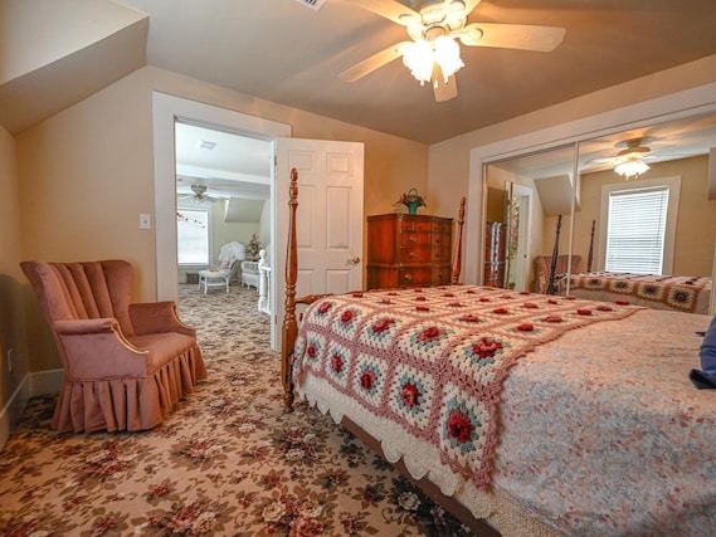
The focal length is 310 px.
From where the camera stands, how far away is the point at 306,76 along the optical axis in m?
2.49

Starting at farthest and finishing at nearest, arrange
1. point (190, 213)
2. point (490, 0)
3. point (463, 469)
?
point (190, 213)
point (490, 0)
point (463, 469)

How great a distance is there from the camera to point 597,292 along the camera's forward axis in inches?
108

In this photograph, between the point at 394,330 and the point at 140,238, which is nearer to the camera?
the point at 394,330

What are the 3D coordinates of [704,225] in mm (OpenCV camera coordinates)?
(2531, -314, 2260)

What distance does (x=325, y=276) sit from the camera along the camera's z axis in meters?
3.10

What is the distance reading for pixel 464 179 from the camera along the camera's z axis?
12.2 feet

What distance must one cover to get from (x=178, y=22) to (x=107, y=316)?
6.24 ft

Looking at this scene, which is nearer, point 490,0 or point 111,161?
point 490,0

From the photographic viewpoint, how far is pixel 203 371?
2.40m

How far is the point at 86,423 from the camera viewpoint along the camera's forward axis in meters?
1.71

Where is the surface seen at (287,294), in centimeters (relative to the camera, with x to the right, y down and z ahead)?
(-44, 17, 197)

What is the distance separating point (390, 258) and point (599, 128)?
2156 mm

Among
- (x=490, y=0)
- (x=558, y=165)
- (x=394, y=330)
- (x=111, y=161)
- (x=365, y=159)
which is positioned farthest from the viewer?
(x=365, y=159)

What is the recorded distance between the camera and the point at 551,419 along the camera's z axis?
0.80 meters

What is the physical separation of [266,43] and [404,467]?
2.61m

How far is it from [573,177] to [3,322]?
171 inches

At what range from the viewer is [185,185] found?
674cm

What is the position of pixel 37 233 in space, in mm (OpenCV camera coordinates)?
(-2174, -240, 2120)

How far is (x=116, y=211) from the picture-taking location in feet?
7.62

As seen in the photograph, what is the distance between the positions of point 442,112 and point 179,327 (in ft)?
10.0

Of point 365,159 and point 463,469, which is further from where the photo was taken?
point 365,159

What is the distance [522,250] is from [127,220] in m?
3.72
